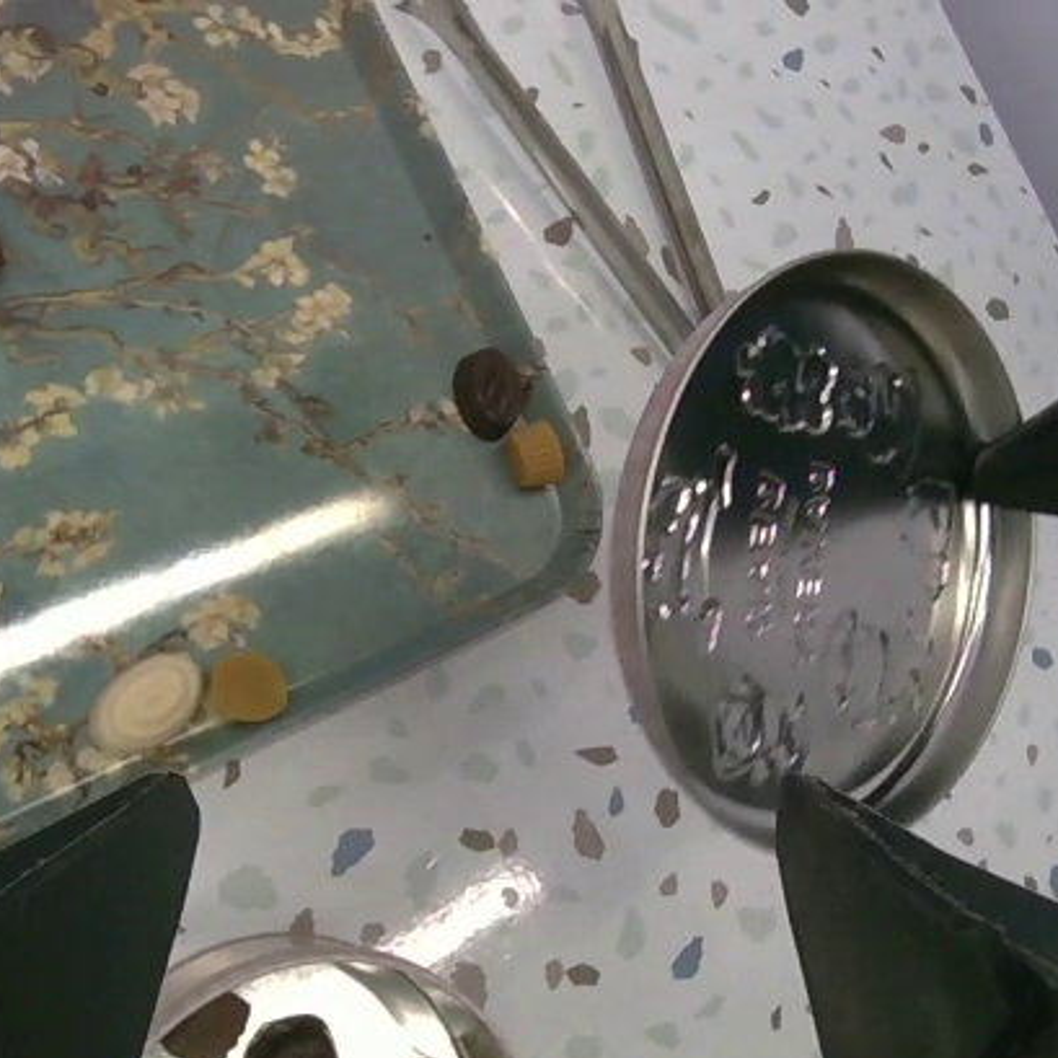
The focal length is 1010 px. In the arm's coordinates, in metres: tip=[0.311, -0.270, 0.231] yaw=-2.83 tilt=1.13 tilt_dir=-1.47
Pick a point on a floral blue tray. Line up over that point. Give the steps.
Floral blue tray: at (81, 466)
Spot straight below the gripper: (246, 846)
Error right in the image ≈ -0.064 m
Error up in the image ≈ 0.121 m
Image right, in the arm's axes = (cos(yaw), sin(yaw)) = (cos(-2.83), sin(-2.83)) = (-0.952, -0.307)
Image up, in the arm's axes = (-sin(yaw), cos(yaw)) = (0.307, -0.952)
Move = error right · image right + error up · image up = -0.064 · (-0.952, -0.307) + 0.121 · (0.307, -0.952) = (0.098, -0.096) m
Target = tip + move = (0.311, -0.270) + (0.098, -0.096) = (0.409, -0.366) m
Length of the move = √(0.098² + (-0.096)²) = 0.137 m
Lined up before the move (within 0.02 m)? 0.137 ≥ 0.02, so no
